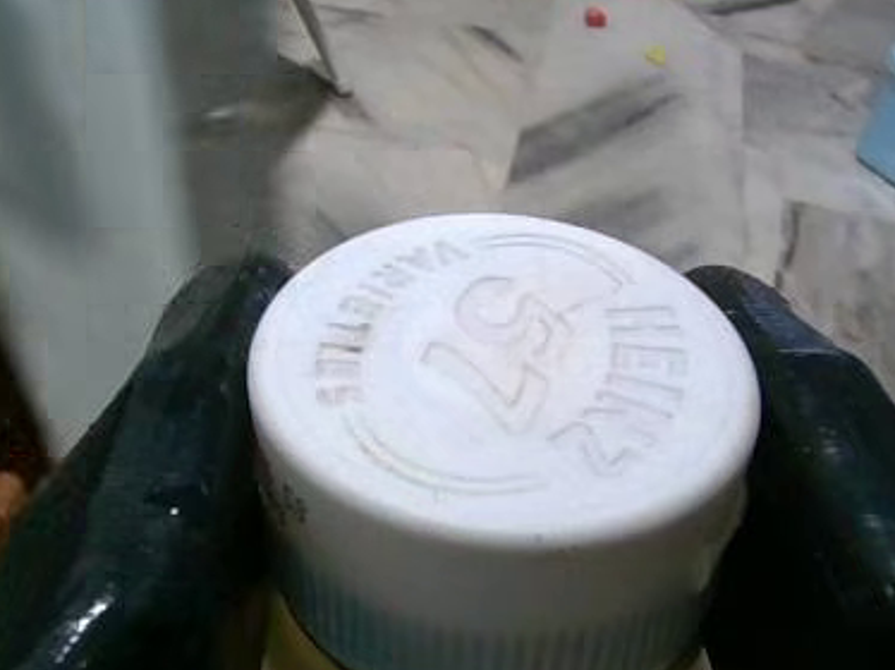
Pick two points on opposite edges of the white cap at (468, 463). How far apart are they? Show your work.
Actual size ≈ 3.2 cm
Edges: (261, 475), (749, 449)
Size in pixels = √((749 − 261)² + (475 − 449)²) = 489 px
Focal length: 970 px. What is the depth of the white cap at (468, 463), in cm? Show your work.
Distance = focal length × actual size / size in pixels = 970 × 3.2 / 489 = 6.3 cm
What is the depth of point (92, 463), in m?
0.062
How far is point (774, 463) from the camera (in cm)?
6.6
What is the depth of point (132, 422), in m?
0.065
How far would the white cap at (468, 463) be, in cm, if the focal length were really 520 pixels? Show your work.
Distance = focal length × actual size / size in pixels = 520 × 3.2 / 489 = 3.4 cm
